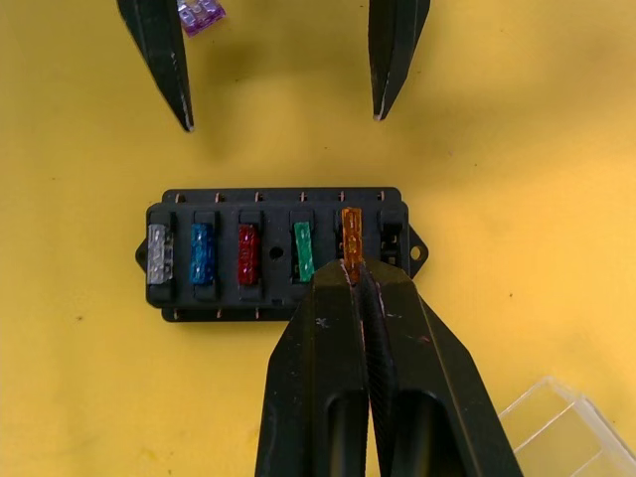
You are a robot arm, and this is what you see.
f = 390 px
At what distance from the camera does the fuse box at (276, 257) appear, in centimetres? about 14 cm
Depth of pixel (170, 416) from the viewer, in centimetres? about 15 cm
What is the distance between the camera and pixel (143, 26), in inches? about 5 in
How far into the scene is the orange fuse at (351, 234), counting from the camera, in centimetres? about 12 cm
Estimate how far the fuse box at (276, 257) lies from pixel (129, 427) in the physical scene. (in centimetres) about 9 cm
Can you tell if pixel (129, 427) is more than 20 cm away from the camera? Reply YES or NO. NO
